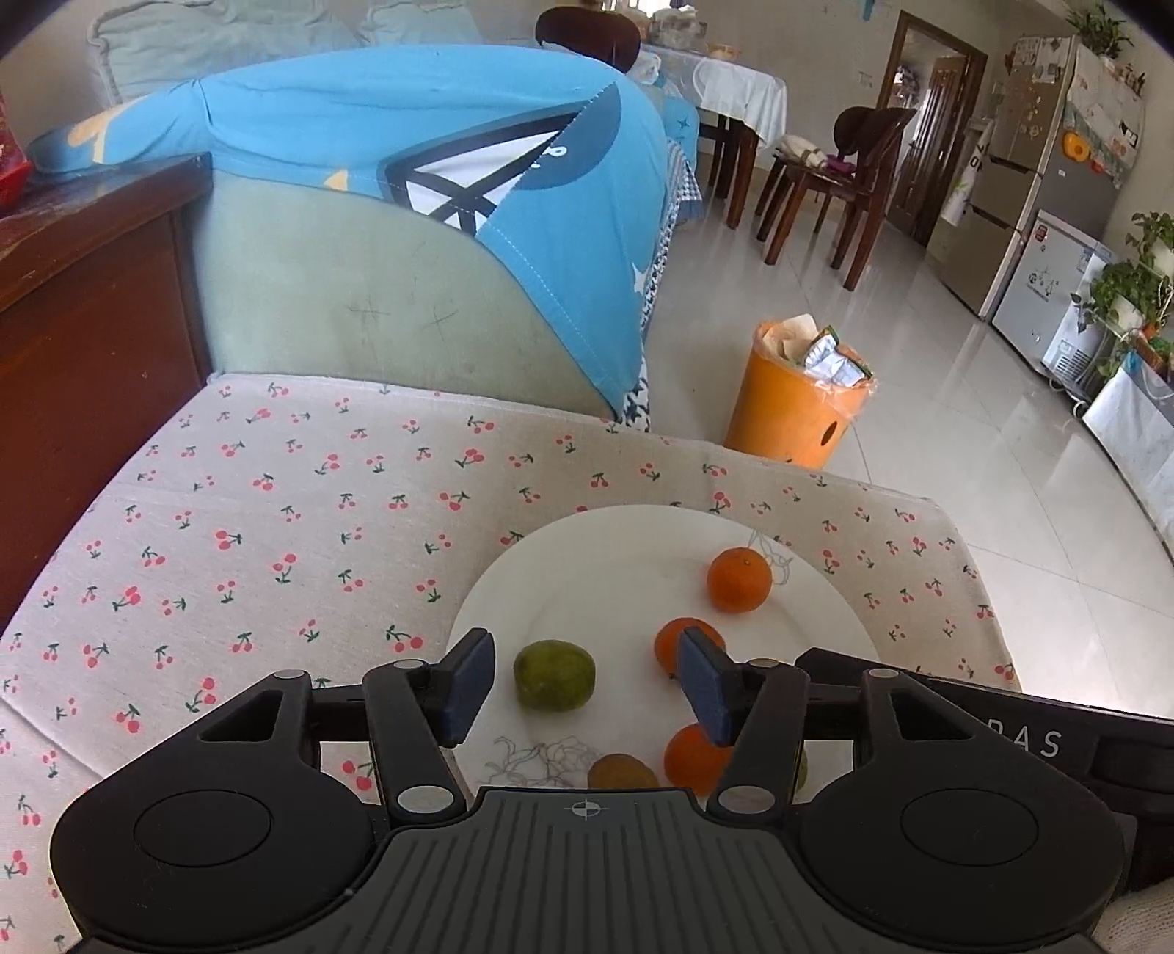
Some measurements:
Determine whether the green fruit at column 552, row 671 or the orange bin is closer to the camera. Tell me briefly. That would be the green fruit.
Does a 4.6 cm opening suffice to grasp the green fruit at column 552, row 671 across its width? Yes
